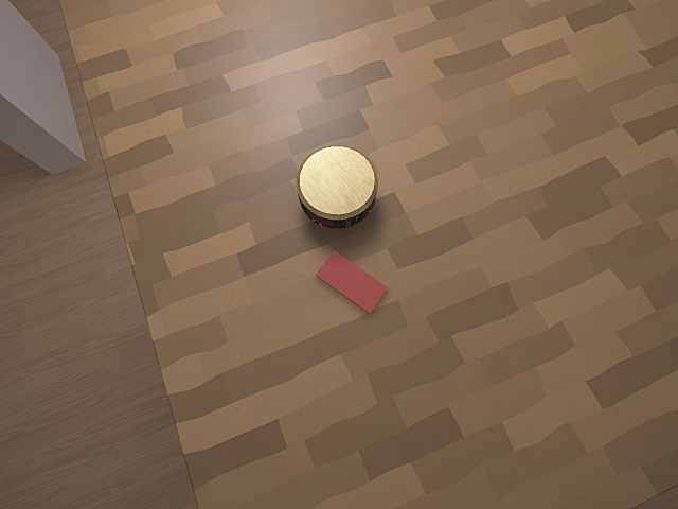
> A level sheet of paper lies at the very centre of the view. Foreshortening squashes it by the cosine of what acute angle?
approximately 16 degrees
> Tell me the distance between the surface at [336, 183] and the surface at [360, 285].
approximately 10.7 centimeters
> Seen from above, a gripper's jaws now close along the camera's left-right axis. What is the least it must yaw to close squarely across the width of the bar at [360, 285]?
approximately 54 degrees
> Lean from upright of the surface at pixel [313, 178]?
approximately 90 degrees
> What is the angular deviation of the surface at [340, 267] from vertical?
approximately 90 degrees
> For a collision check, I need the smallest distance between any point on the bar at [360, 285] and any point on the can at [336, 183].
approximately 2.4 centimeters
